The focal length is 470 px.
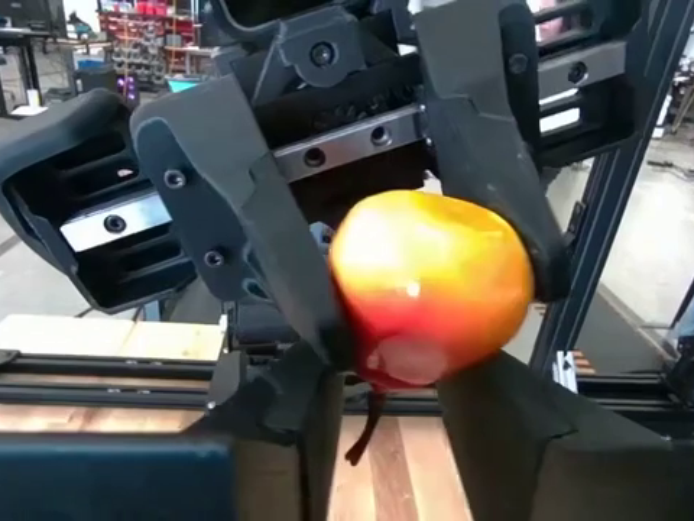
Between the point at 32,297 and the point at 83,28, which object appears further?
the point at 83,28

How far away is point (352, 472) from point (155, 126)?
48.8 centimetres

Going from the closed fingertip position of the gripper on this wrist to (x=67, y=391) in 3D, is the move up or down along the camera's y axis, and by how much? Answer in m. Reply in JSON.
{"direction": "down", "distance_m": 0.141}

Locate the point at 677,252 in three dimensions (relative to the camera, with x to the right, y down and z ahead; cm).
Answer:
(244.8, -5.9, 344.6)

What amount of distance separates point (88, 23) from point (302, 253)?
5.999m

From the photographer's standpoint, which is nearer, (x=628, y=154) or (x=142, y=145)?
(x=142, y=145)

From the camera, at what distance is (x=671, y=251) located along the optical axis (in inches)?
135.29

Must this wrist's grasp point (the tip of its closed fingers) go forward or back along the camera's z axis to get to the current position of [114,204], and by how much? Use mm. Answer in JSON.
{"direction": "forward", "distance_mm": 29}

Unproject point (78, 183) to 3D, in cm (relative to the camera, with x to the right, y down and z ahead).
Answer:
(-7.8, -2.2, 13.5)

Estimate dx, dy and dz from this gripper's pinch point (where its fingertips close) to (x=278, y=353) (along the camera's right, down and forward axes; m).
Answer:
(-0.092, 0.091, 0.449)

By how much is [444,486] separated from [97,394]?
1.403 feet

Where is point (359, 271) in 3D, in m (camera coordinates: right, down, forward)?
(0.002, 0.002, 0.077)

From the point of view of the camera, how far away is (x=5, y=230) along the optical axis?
2.895m

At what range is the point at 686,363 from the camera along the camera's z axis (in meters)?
0.642

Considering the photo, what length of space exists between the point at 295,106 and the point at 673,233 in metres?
4.531

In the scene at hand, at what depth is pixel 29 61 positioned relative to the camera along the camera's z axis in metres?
4.836

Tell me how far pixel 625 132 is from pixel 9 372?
71.2 cm

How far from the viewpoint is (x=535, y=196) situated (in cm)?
8.8

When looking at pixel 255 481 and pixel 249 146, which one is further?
pixel 249 146

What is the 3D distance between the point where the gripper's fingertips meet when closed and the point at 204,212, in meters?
0.060

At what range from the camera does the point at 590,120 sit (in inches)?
5.92

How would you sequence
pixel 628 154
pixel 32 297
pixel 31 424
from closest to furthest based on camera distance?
pixel 628 154 < pixel 31 424 < pixel 32 297

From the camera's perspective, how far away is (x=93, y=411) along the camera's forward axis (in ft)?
1.840

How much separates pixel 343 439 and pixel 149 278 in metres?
0.456

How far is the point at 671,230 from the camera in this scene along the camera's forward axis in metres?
3.860

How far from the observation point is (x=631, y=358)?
2193 millimetres

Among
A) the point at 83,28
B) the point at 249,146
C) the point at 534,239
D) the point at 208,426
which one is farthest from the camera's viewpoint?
the point at 83,28
